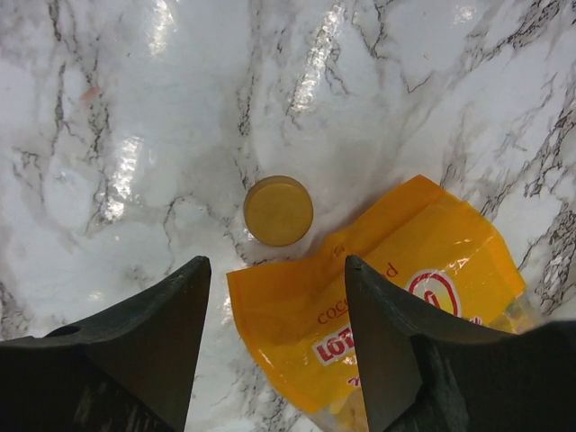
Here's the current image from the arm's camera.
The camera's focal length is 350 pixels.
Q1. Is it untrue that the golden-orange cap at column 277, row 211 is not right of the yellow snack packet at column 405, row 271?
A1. No

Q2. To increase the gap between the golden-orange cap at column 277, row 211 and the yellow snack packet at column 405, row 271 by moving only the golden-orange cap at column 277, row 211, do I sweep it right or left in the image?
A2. Left

